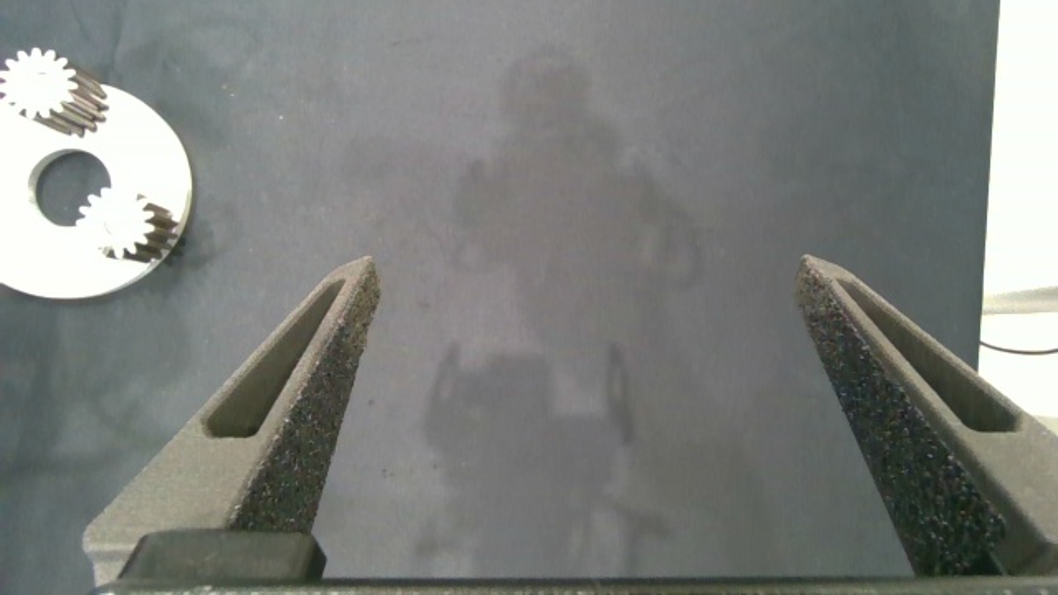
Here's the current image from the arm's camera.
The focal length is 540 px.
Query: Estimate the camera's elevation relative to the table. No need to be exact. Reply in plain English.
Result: The camera is at 14 in.
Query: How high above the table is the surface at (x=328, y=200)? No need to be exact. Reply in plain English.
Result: It's 0 in up.
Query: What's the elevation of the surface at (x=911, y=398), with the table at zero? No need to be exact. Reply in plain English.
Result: It's 11 in up.
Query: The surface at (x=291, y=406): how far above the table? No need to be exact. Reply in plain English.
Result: Its height is 11 in.
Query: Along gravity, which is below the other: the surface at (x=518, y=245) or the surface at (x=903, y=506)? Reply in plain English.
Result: The surface at (x=518, y=245) is lower.
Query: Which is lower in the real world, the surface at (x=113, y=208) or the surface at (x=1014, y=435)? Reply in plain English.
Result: It's the surface at (x=113, y=208).
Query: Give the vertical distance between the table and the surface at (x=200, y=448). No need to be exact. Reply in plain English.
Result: Its height is 11 in.
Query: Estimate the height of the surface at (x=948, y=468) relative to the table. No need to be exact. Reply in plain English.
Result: Its height is 11 in.
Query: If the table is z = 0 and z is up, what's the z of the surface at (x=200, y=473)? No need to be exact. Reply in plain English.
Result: It's 11 in up.
